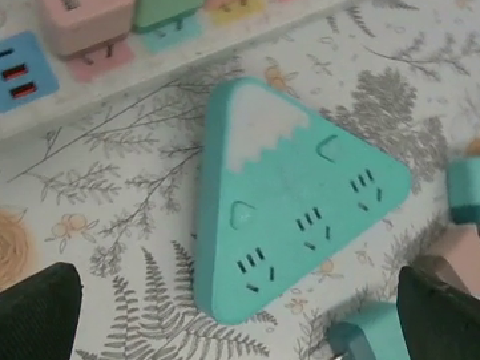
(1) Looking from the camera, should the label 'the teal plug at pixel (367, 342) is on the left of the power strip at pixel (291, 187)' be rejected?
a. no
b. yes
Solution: b.
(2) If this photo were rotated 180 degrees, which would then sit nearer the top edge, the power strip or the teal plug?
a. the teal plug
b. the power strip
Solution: a.
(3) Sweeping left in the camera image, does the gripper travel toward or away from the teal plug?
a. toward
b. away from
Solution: b.
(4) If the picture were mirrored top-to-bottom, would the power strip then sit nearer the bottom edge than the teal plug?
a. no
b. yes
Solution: b.
